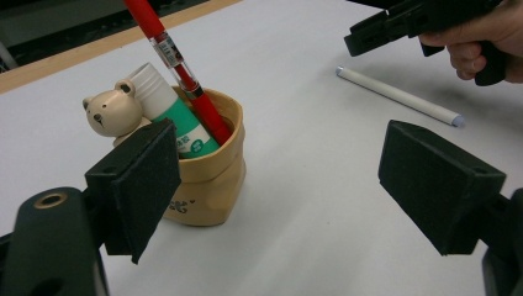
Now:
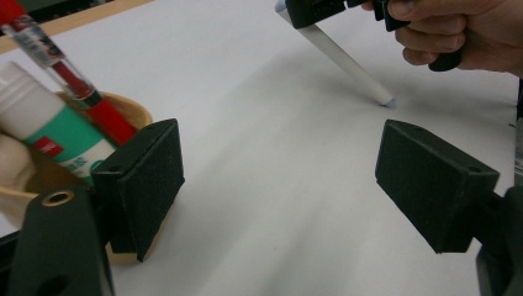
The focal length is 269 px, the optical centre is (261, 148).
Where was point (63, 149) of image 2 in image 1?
[176, 129]
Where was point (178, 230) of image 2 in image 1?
[245, 204]
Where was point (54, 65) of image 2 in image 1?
[176, 66]
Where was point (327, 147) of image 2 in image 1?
[374, 146]
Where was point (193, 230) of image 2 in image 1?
[257, 205]
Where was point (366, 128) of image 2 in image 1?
hidden
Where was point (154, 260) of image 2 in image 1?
[227, 226]
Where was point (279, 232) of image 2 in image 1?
[330, 214]
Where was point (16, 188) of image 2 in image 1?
hidden
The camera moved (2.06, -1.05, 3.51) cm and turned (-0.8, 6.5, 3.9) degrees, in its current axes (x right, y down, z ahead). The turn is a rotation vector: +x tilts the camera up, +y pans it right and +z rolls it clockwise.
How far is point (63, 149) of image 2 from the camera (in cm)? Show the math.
Match in image 1: (176, 129)
Lens distortion: small
Without the rotation = (176, 129) rotated by (0.8, -6.5, -3.9) degrees = (140, 131)
Disparity in x = 140 - 63 = 77 px
Pixels from centre = 140 - 261 = -121 px
Depth = (focal length * move right - pixels from centre * move ahead) / disparity = (269 * 2.06 - (-121) * 3.51) / 77 = (554.14 - (-424.71)) / 77 = 978.85 / 77 = 12.7 cm
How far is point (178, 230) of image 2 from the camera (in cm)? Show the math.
Match in image 1: (245, 204)
Lens distortion: small
Without the rotation = (245, 204) rotated by (0.8, -6.5, -3.9) degrees = (218, 203)
Disparity in x = 218 - 178 = 40 px
Pixels from centre = 218 - 261 = -43 px
Depth = (focal length * move right - pixels from centre * move ahead) / disparity = (269 * 2.06 - (-43) * 3.51) / 40 = (554.14 - (-150.93)) / 40 = 705.07 / 40 = 17.6 cm
